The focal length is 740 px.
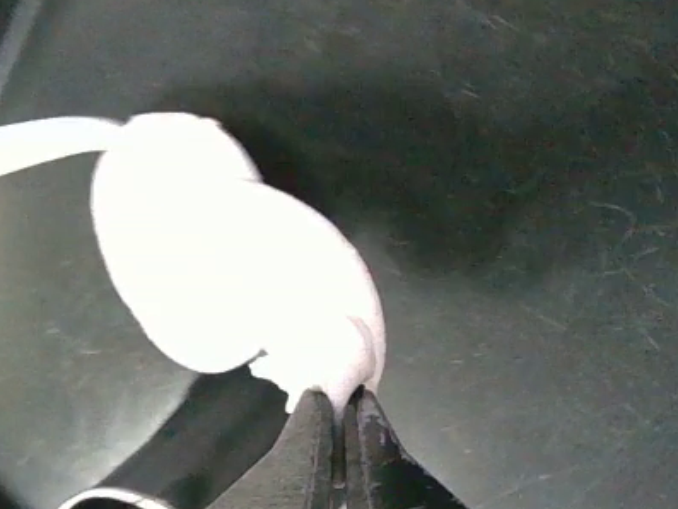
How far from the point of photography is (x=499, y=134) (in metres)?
0.157

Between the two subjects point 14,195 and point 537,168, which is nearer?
point 537,168

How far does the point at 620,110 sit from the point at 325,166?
0.066 meters

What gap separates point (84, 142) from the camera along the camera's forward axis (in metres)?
0.198

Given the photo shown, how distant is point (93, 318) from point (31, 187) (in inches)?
1.67

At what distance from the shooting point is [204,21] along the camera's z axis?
177 millimetres

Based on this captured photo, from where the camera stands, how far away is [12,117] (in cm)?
21.1

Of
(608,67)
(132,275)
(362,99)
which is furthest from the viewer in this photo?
(132,275)

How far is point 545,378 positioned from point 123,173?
113 mm

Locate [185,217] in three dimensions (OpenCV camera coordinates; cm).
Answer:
(-3.6, -0.8, 17.6)

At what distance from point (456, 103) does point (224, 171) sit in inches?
2.18

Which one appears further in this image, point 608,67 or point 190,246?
point 190,246

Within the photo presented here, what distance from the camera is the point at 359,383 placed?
14.2 centimetres

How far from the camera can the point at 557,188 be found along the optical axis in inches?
6.12

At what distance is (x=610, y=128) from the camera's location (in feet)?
0.484

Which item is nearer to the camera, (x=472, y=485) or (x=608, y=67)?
(x=608, y=67)

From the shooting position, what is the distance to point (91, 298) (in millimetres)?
221

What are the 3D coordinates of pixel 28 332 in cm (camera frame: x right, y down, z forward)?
(-10.1, 2.6, 23.8)

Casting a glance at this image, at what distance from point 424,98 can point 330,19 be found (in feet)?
0.088

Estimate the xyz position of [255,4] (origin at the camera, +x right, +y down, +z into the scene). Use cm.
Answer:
(-1.9, -5.6, 17.1)

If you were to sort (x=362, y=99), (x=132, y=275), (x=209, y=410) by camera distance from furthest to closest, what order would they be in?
(x=209, y=410), (x=132, y=275), (x=362, y=99)

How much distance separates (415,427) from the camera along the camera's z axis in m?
0.188

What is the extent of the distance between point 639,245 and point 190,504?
0.123m
